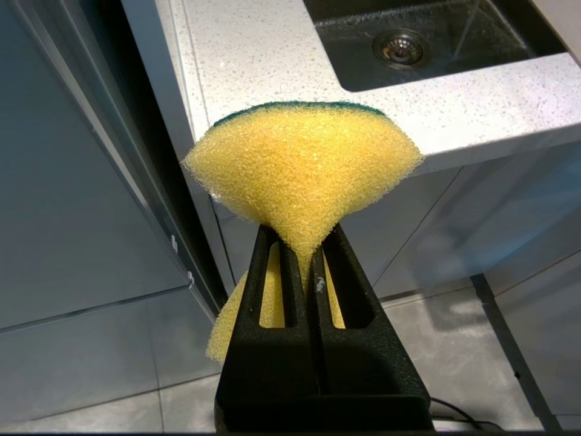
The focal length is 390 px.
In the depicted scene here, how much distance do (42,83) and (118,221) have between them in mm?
116

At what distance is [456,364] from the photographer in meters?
1.130

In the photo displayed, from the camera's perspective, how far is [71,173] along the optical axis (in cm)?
19.5

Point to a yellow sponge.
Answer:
(302, 158)

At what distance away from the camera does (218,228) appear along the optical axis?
17.71 inches

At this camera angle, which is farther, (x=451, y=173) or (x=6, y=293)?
(x=451, y=173)

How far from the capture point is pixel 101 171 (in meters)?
0.201

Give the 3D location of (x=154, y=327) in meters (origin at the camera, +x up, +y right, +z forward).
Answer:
(-0.141, -0.175, 0.493)

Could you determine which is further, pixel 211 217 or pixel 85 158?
pixel 211 217

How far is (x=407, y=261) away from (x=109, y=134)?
70.9 cm

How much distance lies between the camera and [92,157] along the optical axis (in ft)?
0.621

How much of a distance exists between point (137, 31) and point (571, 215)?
87.8cm

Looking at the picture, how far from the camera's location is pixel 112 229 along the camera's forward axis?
255mm

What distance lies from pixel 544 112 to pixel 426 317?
0.860 m

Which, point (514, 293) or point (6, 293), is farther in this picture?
point (514, 293)

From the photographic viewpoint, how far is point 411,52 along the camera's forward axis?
2.632 feet

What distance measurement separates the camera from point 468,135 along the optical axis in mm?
426

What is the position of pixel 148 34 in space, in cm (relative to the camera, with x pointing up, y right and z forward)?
(10.4, -8.0, 21.8)
